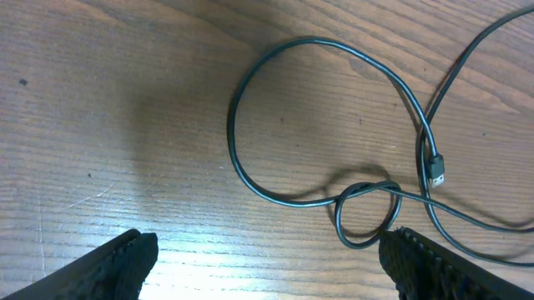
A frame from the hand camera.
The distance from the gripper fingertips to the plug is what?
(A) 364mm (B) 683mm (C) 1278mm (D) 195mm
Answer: D
